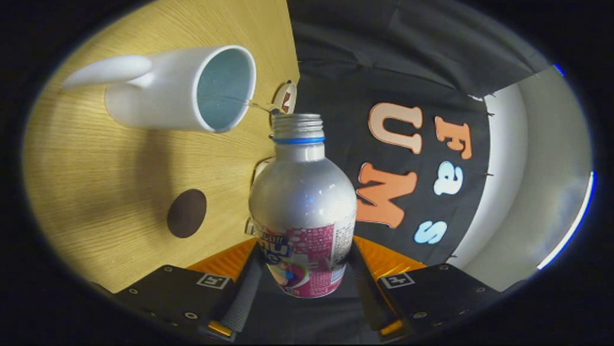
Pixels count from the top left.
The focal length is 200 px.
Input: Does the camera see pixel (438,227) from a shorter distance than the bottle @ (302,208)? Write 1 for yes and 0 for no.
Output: 0
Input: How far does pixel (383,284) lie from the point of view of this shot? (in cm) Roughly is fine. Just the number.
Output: 7
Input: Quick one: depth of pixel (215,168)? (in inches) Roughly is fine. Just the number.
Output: 15
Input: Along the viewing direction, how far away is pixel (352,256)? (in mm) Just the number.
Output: 118
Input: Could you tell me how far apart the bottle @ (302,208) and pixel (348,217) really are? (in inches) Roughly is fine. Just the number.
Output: 1
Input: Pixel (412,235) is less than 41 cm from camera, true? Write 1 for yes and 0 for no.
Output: 0
